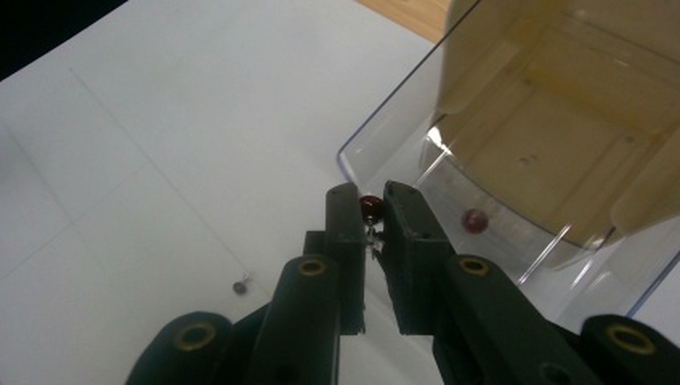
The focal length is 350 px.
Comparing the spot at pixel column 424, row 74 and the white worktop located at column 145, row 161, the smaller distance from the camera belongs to the spot at pixel column 424, row 74.
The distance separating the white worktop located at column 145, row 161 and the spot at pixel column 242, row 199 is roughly 11.9 cm.
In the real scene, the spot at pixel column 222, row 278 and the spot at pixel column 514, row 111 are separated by 29.3 cm, point to point.
